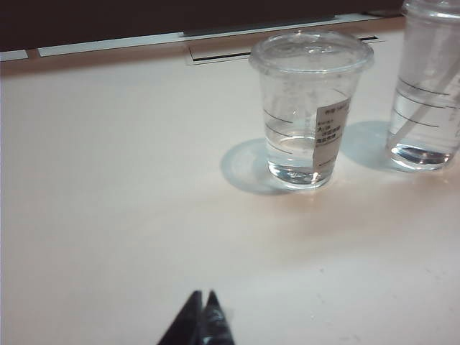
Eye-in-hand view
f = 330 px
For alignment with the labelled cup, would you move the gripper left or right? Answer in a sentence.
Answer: Horizontally, the labelled cup is offset from the gripper to the right.
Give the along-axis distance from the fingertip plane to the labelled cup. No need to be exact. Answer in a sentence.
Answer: The forward distance from the fingertips along the approach axis to the labelled cup is 180 mm.
